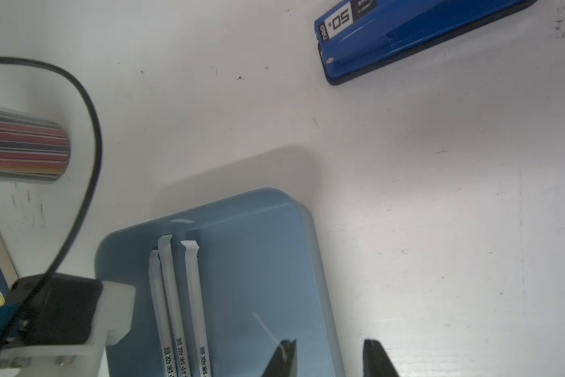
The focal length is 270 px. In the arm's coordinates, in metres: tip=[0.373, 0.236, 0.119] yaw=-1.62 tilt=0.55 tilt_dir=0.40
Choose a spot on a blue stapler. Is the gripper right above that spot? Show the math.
Blue stapler: at (422, 3)
Spot straight below the gripper: (360, 280)
Offset right in the image ~ 0.041 m
Offset up in the image ~ 0.165 m
Image right, in the arm's axes = (cos(yaw), sin(yaw)) = (cos(-1.62), sin(-1.62)) = (-0.049, -0.999)
Image up, in the arm's axes = (-sin(yaw), cos(yaw)) = (0.999, -0.049)
Move = offset right * image right + offset up * image up = 0.041 * (-0.049, -0.999) + 0.165 * (0.999, -0.049) = (0.163, -0.049) m
Target = tip + move = (0.373, 0.236) + (0.163, -0.049) = (0.536, 0.187) m
Distance to move = sqrt(0.163**2 + (-0.049)**2) = 0.170 m
Lined up (within 0.02 m)? 0.170 >= 0.02, so no
